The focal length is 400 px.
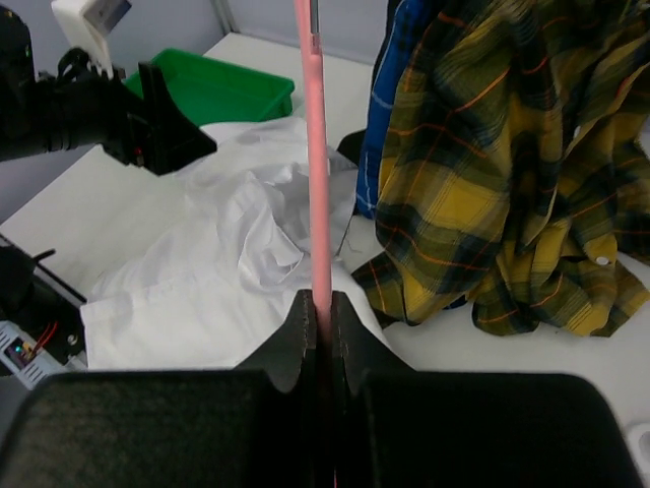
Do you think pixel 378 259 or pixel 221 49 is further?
pixel 221 49

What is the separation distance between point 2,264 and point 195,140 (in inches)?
13.22

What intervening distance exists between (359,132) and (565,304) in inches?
15.86

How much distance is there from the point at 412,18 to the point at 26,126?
0.992 feet

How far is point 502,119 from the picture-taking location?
278 mm

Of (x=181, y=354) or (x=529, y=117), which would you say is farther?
(x=181, y=354)

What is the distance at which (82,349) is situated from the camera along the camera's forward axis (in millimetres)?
581

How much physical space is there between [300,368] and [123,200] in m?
0.777

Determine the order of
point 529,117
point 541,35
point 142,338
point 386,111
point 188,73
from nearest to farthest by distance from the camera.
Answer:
point 541,35
point 529,117
point 386,111
point 142,338
point 188,73

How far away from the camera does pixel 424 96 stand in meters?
0.280

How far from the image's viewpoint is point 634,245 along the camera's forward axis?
527 millimetres

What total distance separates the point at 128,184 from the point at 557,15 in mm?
741

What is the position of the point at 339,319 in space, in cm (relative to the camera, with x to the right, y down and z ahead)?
(0.3, 2.0, 11.4)

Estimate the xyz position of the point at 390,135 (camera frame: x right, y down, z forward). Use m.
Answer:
(0.048, -0.088, 0.312)

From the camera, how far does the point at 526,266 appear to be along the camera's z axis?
473 millimetres

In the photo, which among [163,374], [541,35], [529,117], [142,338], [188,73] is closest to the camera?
[163,374]

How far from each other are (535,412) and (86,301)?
71.1cm

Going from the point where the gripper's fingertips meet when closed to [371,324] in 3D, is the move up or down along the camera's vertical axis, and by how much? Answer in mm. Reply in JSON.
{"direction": "down", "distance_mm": 70}

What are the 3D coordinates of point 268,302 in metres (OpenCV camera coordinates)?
(-0.082, 0.073, 0.539)

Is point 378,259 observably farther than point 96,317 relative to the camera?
No

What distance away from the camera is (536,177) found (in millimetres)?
353

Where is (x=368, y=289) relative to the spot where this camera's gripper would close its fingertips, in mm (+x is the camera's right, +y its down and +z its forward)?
(52, 33, 361)

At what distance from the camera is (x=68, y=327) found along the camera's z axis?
595 mm

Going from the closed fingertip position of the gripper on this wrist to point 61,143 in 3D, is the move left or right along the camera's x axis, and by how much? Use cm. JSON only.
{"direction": "left", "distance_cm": 22.8}

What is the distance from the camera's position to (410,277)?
1.500 feet

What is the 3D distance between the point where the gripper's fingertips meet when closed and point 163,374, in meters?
0.116

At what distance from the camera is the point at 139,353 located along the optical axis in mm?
566
